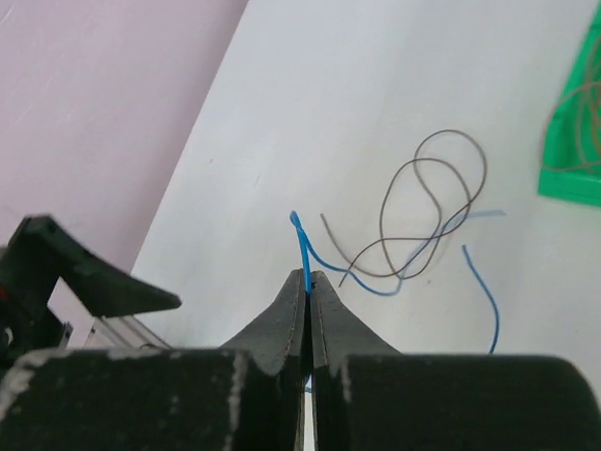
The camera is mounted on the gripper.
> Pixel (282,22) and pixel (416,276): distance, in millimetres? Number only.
565
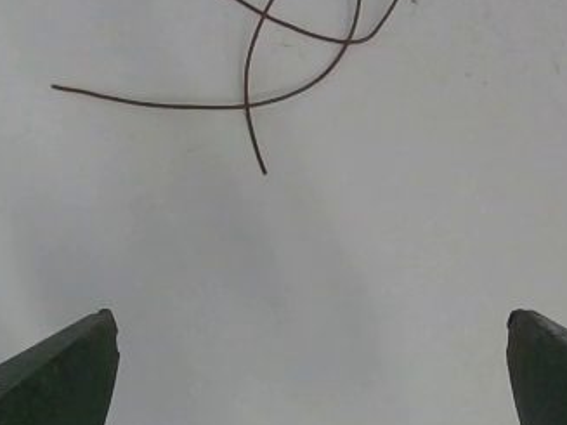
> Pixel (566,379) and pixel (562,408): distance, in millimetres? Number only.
6
